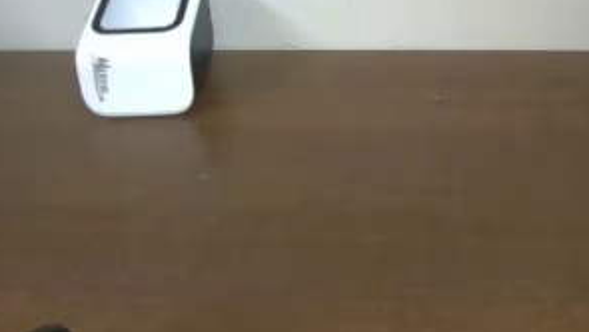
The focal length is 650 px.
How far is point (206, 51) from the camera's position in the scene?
598mm

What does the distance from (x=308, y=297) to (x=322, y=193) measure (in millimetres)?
94

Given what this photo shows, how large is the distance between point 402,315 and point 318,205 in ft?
0.36

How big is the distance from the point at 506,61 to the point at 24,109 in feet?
1.39

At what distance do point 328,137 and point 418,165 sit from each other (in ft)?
0.26

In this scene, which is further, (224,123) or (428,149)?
(224,123)

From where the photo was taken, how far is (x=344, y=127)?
50.5 centimetres

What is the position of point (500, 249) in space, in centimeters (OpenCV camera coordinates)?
(11.9, 4.8, 36.4)

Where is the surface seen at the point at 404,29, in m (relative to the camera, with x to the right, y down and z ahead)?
(0.106, -0.132, 0.610)

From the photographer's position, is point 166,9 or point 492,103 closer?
point 492,103

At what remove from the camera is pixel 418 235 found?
384 mm

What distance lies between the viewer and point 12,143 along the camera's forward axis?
21.15 inches

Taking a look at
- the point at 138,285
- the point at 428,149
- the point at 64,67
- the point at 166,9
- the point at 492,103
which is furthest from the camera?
the point at 64,67

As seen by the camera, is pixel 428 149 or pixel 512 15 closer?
pixel 428 149

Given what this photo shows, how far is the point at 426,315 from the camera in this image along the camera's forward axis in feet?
1.09

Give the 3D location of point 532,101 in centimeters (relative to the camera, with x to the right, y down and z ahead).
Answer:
(19.5, -5.3, 50.9)

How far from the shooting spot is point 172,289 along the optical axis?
1.225 feet

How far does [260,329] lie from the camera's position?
1.114ft

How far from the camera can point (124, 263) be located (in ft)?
1.30

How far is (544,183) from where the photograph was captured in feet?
1.36

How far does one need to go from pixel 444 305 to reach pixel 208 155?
0.737 ft

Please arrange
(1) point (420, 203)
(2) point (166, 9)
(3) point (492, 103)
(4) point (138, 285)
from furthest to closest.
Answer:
(2) point (166, 9) → (3) point (492, 103) → (1) point (420, 203) → (4) point (138, 285)
